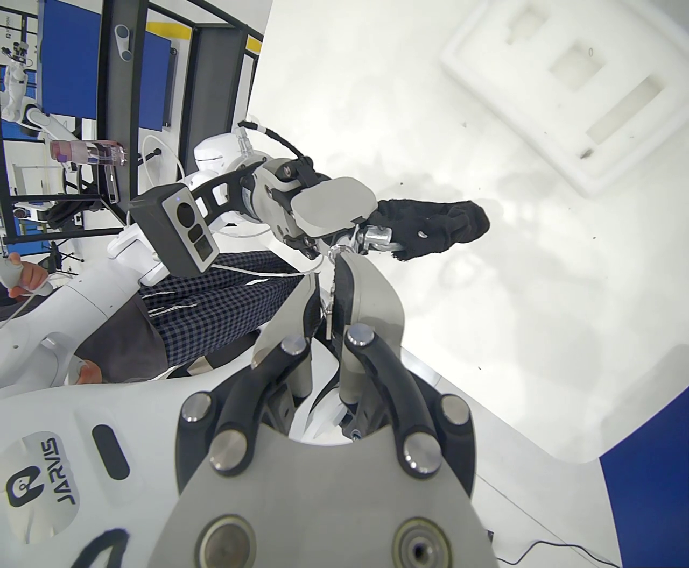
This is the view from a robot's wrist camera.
Operator: How far is pixel [70, 128] from where the picture was taken in cm? Return JSON.
Robot: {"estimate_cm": 189.4}
Operator: Pixel [142, 526] closer than pixel [77, 59]? Return JSON.
Robot: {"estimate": true}
Operator: Pixel [104, 130] — depth in cm? Return JSON.
Robot: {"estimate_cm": 86.6}
Operator: Which is further off, pixel [234, 80] or pixel [402, 46]? Return JSON.
Robot: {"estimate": "pixel [234, 80]"}
